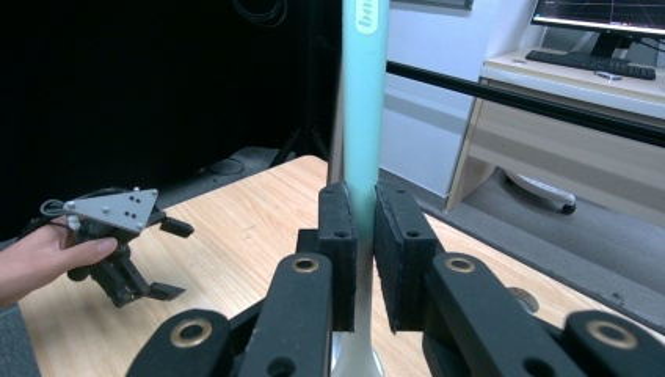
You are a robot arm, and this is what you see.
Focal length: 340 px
Input: I need to know: is the surface at <303, 73> nearer the camera than the teal handle near <363, 101> is?
Output: No
Input: Which one is deeper in the image, the surface at <577, 40> or the surface at <71, 159>? Reply in plain English.
Output: The surface at <577, 40>, I'd say.
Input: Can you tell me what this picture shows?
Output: A black robotic gripper holds an upright pale teal, stick-like object over a light wooden table, while a hand at the left holds a small mechanical device and a desk with a monitor stands in the background.
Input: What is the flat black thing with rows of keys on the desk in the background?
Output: It is a computer keyboard.
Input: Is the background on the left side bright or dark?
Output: It is very dark, almost completely black.
